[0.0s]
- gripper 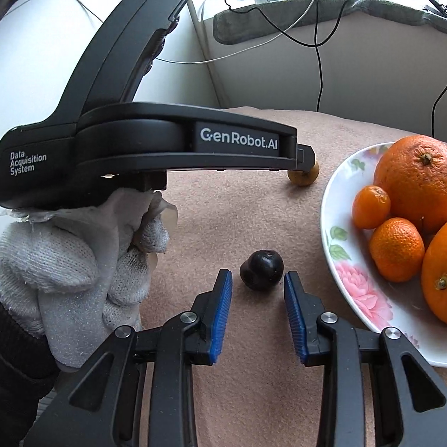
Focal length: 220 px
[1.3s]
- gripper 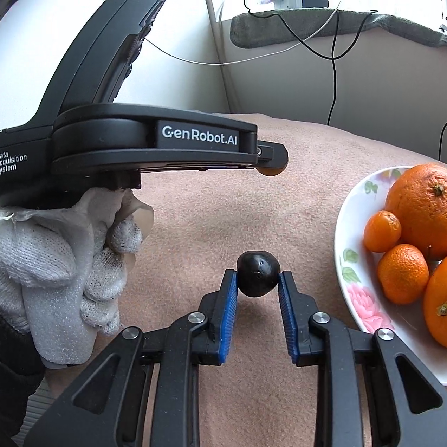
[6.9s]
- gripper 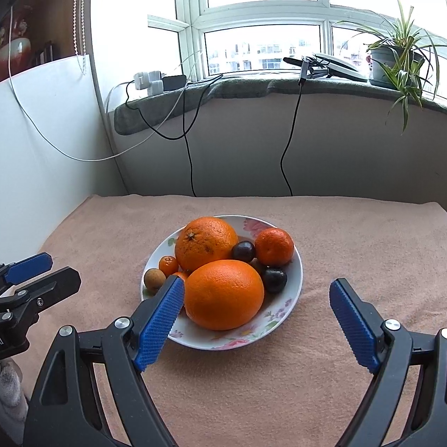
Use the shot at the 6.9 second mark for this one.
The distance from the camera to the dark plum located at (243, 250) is 0.21 metres.
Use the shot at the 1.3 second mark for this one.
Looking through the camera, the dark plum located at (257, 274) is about 0.11 metres away.
